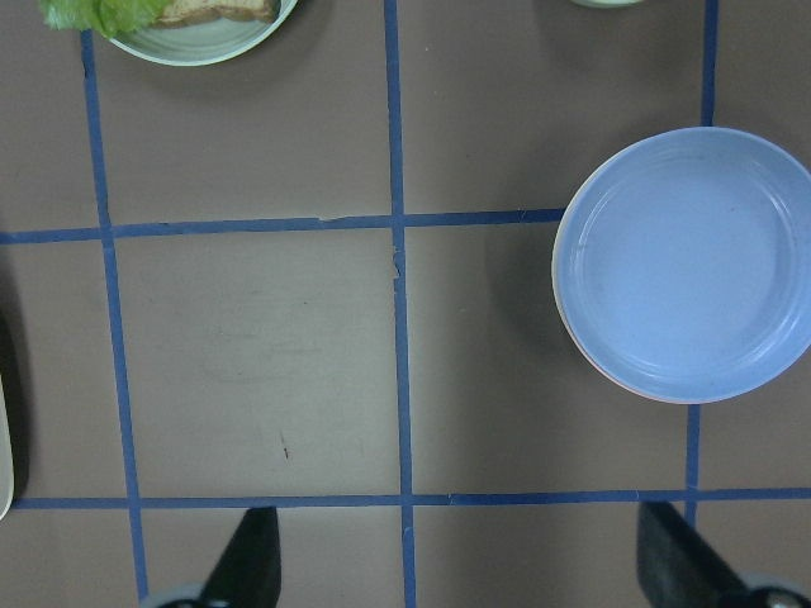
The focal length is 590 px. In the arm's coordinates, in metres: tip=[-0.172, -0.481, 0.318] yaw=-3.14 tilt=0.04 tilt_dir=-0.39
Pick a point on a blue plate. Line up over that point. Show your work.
Blue plate: pixel (682, 256)
Spot straight below the gripper: (440, 336)
Gap right in the image ≈ 0.192 m
Gap up in the image ≈ 0.062 m
Image right, in the arm's axes = (cos(yaw), sin(yaw)) = (cos(-3.14), sin(-3.14)) = (-1.000, -0.002)
Image up, in the arm's axes = (-sin(yaw), cos(yaw)) = (0.002, -1.000)
Move = gap right × image right + gap up × image up = 0.192 × (-1.000, -0.002) + 0.062 × (0.002, -1.000) = (-0.192, -0.062) m
Goal = tip + move = (-0.172, -0.481) + (-0.192, -0.062) = (-0.364, -0.543) m
Length of the move = √((-0.192)² + (-0.062)²) = 0.202 m
Lined up before the move (within 0.02 m)? 0.202 ≥ 0.02, so no
